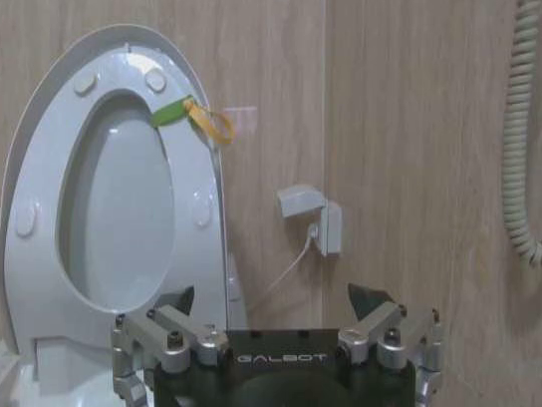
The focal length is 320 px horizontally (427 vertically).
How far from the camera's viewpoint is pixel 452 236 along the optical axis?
16.50 inches

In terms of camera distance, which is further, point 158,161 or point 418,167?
point 158,161

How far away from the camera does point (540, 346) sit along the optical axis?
31.0cm

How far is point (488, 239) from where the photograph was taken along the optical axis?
36.4 cm

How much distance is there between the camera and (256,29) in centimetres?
88.9

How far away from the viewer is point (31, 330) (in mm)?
542

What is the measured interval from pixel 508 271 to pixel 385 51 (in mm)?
358

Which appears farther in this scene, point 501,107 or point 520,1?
point 501,107

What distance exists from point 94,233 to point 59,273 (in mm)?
88

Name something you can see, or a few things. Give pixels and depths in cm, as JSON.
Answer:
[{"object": "raised lid", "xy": [118, 203], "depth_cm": 61.4}]

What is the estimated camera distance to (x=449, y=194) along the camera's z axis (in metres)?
0.423

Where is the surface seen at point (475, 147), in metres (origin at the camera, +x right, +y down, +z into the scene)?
(0.239, -0.050, 0.379)

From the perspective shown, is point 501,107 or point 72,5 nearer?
point 501,107

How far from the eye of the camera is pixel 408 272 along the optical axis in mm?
521

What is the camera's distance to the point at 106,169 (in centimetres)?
61.3

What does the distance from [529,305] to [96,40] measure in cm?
74.9

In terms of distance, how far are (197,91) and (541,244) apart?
1.730 ft

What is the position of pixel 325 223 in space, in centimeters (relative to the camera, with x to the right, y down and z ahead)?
(13.6, 3.7, 81.8)
